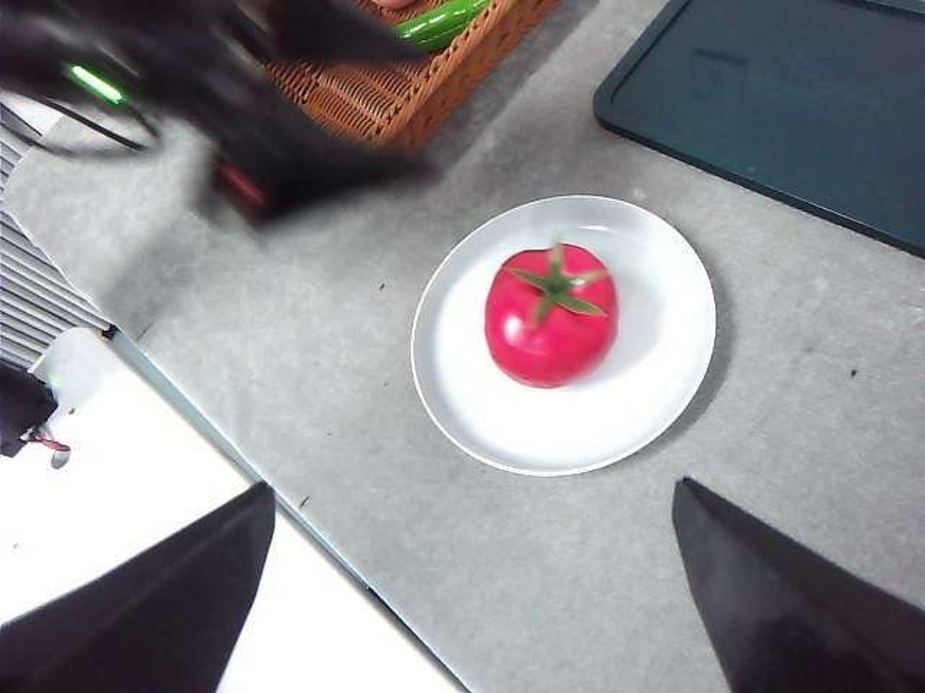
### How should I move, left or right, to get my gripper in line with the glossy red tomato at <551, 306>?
Aligning the TCP with the glossy red tomato at <551, 306> requires a shift to the right.

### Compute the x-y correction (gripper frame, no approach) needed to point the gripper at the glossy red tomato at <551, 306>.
Aligning the claw with the glossy red tomato at <551, 306> in the end effector's frame takes 4.1 cm right and 3.5 cm down.

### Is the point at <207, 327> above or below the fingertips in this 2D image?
The point at <207, 327> appears above the fingertips in the 2D image.

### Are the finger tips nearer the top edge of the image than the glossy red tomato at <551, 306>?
No.

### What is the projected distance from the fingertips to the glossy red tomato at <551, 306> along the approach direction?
The fingertips would come level with the glossy red tomato at <551, 306> after a forward move of 22.9 cm.

